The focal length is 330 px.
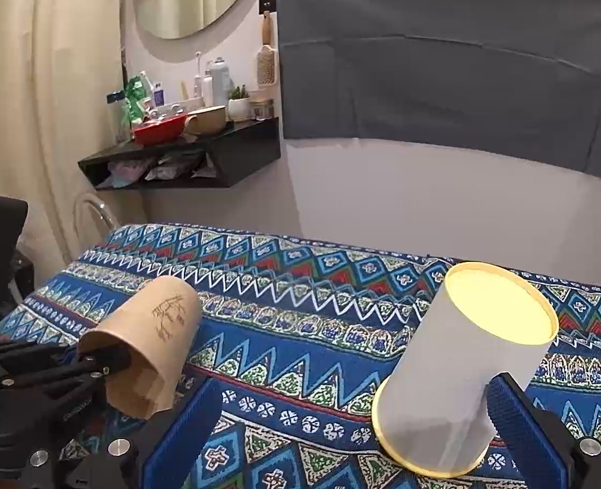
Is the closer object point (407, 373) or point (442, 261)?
point (407, 373)

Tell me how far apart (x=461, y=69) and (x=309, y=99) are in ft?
1.439

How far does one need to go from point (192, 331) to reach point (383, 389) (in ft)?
0.418

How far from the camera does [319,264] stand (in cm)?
31.0

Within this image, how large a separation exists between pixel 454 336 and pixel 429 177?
0.857m

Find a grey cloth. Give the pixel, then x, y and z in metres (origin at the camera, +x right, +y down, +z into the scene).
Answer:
[459, 62], at (0.388, -0.495, 0.699)

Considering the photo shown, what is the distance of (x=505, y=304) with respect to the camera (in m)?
0.108

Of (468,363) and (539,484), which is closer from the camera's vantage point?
(539,484)

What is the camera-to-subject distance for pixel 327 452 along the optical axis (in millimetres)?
152

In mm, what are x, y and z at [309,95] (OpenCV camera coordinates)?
(12, -441, 910)

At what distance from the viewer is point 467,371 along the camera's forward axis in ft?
0.339

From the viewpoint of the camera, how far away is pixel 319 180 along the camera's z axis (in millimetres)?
1020

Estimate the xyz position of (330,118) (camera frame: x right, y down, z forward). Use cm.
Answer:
(7.7, -37.0, 91.8)

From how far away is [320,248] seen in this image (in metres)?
0.341

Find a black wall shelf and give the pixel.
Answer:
[180,153]

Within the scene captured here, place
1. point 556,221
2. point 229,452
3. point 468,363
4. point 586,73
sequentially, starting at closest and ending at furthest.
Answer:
point 468,363 < point 229,452 < point 586,73 < point 556,221

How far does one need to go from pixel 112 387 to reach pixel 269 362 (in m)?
0.111

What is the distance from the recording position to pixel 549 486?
4.5 cm

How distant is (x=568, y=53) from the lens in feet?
1.794
